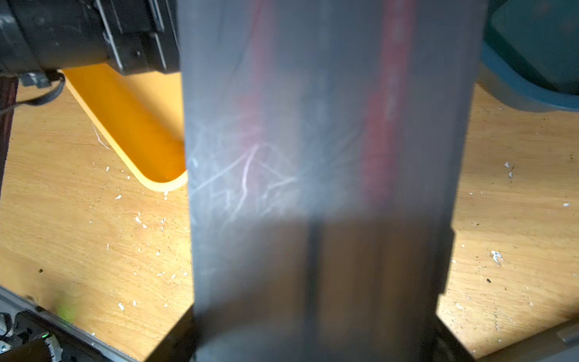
How far is the point at x=501, y=324 from where the picture was taken in cm?
20.7 cm

How far is the point at x=495, y=233 from where the picture was taken in cm?
20.7 cm

How far is the point at x=573, y=274 from where the picture was taken in cm?
18.9 cm

How far is the point at x=136, y=23 from where the picture was taken in cm?
13.8 cm

How far is the point at x=280, y=137 from where the picture was taken in cm?
6.0 cm

How far is the point at x=61, y=121 from where the picture was taken in cm?
44.5 cm

